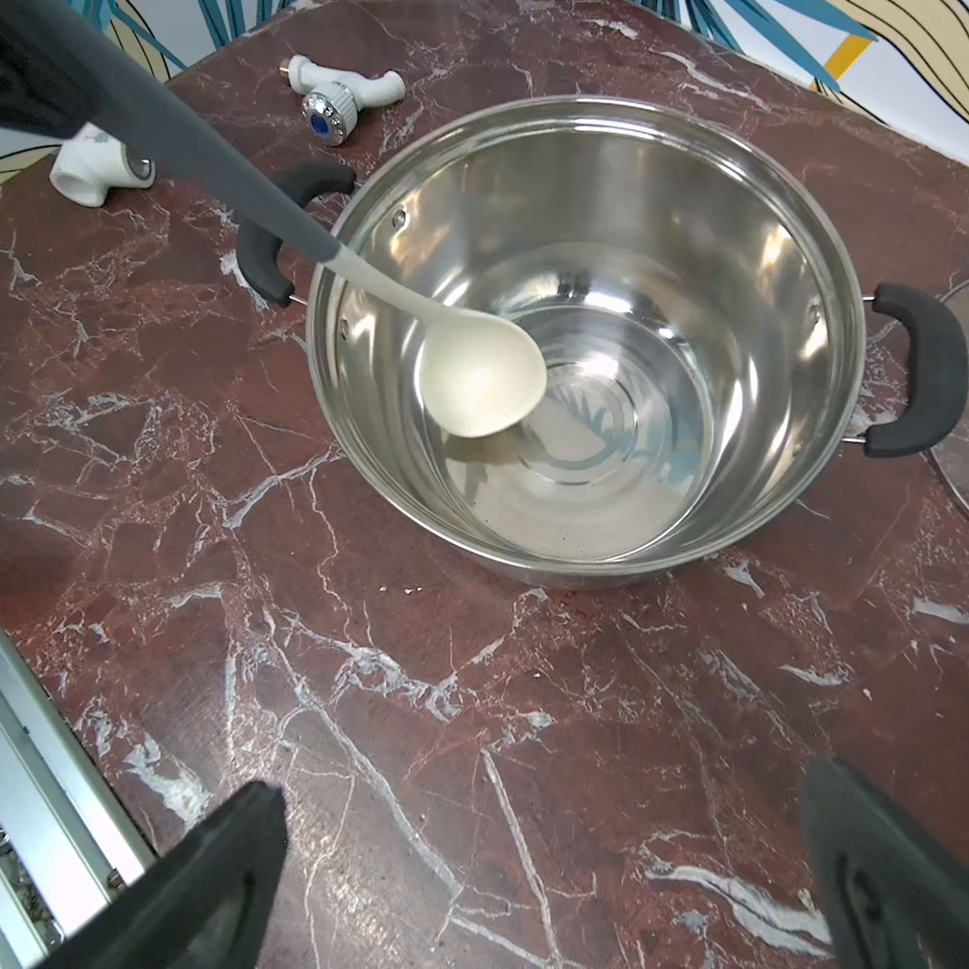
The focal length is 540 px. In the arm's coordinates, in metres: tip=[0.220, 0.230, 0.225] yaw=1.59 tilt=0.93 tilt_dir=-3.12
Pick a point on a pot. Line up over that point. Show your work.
Pot: pixel (600, 220)
Spot straight below the gripper: (541, 774)
Error right in the image ≈ 0.034 m
Error up in the image ≈ 0.293 m
Image right, in the arm's axes = (cos(yaw), sin(yaw)) = (cos(1.59), sin(1.59)) = (-0.019, 1.000)
Image up, in the arm's axes = (-sin(yaw), cos(yaw)) = (-1.000, -0.019)
Move = error right · image right + error up · image up = 0.034 · (-0.019, 1.000) + 0.293 · (-1.000, -0.019) = (-0.294, 0.028) m
New position = tip + move = (0.220, 0.230) + (-0.294, 0.028) = (-0.074, 0.258) m
Distance to move = √((-0.294)² + 0.028²) = 0.295 m
Lined up to begin with (within 0.02 m)? 0.295 ≥ 0.02, so no
